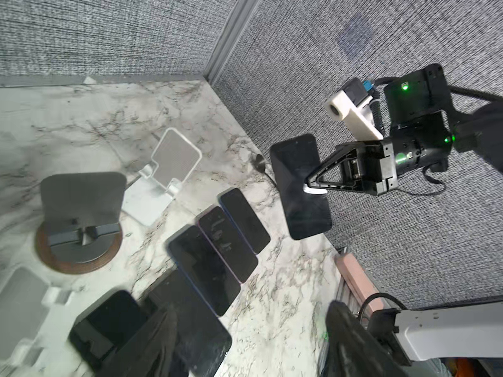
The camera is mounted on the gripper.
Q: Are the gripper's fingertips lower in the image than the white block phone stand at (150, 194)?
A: yes
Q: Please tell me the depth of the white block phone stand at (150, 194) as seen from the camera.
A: 37.5 centimetres
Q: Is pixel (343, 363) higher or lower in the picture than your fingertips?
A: lower
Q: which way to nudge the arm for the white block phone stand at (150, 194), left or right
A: left
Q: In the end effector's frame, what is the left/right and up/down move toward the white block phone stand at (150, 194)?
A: 17.4 centimetres to the left / 8.2 centimetres down
